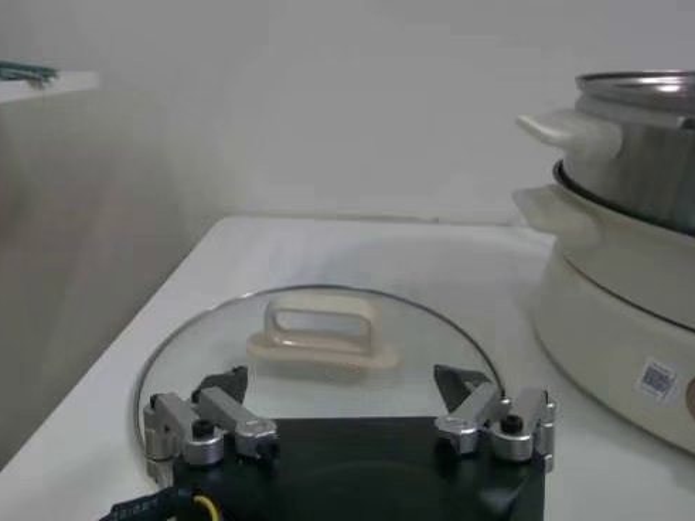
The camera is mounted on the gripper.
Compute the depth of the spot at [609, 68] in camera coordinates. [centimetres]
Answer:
60.0 cm
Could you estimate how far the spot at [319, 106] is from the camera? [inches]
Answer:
25.2 in
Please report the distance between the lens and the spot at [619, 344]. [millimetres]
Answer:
320 mm
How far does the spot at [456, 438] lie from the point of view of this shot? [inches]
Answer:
6.0 in
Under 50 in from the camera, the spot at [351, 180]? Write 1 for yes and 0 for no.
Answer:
1
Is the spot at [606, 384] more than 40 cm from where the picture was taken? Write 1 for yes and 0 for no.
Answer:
0
